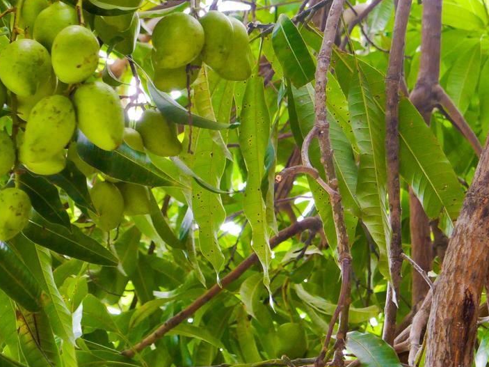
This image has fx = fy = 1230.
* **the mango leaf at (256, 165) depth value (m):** 1.32
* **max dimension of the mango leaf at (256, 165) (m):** 0.23
